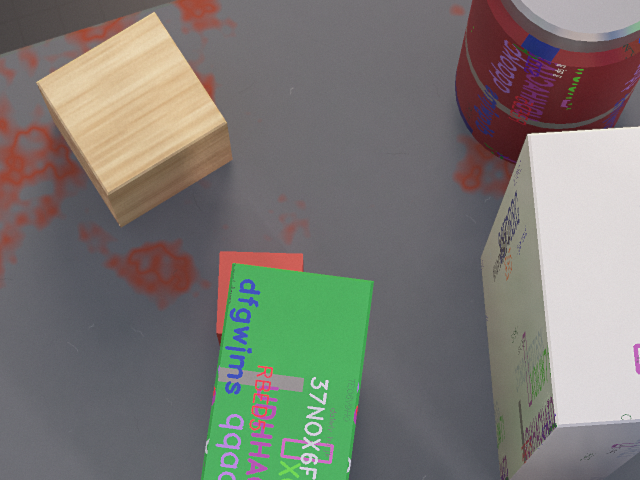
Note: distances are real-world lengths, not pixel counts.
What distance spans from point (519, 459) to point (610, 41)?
14.8 cm

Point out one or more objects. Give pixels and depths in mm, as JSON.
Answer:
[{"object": "cube", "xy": [137, 119], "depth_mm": 713}]

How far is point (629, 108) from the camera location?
768 mm

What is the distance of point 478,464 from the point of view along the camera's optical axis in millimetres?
735

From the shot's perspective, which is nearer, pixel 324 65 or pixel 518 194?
pixel 518 194

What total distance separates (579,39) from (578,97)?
5.2 cm

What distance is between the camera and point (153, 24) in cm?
72.1

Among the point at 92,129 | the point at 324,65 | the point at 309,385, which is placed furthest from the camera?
the point at 324,65

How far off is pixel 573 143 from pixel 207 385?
21.4 cm

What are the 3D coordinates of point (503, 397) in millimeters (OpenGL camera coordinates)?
(66, -57, -704)

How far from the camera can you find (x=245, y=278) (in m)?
0.57

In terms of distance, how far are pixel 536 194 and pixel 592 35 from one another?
0.07 meters

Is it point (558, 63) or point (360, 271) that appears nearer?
point (558, 63)

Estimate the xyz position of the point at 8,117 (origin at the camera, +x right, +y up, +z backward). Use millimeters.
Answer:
(-123, 48, -766)

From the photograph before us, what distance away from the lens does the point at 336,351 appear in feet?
1.86

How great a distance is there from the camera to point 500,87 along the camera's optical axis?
2.248 feet

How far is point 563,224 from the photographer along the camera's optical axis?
58.0 centimetres

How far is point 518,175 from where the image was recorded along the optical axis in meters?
0.62
